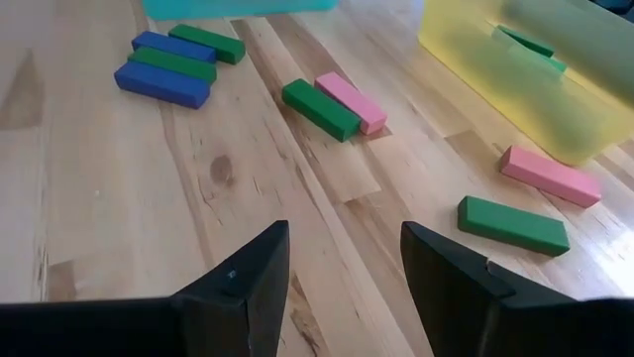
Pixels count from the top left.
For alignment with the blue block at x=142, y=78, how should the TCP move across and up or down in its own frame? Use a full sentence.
To center the blue block at x=142, y=78 on the tool axis, the gripper moves 0.167 m to the left and 0.039 m up.
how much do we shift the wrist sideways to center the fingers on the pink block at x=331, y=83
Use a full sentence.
With respect to the gripper tips, the lateral displacement of the pink block at x=331, y=83 is 0.003 m to the left.
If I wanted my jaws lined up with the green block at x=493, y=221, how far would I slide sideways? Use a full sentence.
Taken left-right from the claw, the green block at x=493, y=221 is located 0.110 m to the right.
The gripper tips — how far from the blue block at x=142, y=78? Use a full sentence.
Right now, the blue block at x=142, y=78 is 0.256 m from the gripper tips.
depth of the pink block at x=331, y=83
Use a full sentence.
The pink block at x=331, y=83 has a depth from the camera of 0.305 m.
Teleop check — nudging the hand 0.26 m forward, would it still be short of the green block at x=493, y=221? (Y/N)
N
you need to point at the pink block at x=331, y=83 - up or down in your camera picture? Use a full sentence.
Per the wrist feed, pointing the jaws at the pink block at x=331, y=83 needs a move up.
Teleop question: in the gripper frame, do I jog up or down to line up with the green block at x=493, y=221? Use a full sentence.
In the gripper's frame, the vertical direction toward the green block at x=493, y=221 is down.
